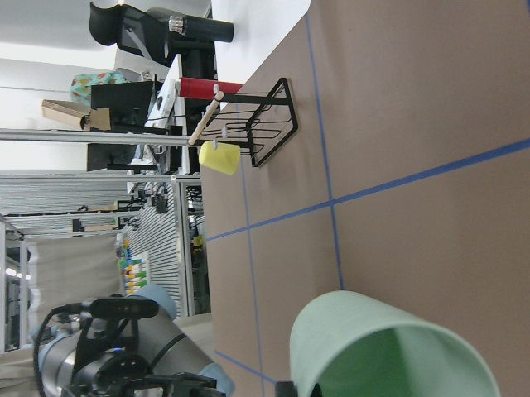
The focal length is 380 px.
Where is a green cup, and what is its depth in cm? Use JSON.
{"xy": [352, 367], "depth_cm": 19.2}
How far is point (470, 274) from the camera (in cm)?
46.9
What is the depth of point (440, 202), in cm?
50.4
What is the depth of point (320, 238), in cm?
72.7
